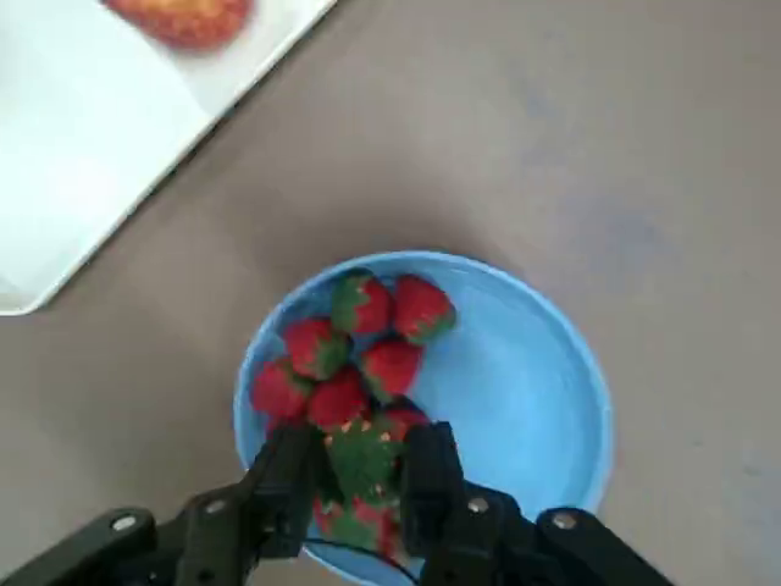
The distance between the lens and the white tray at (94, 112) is 25.4 cm.
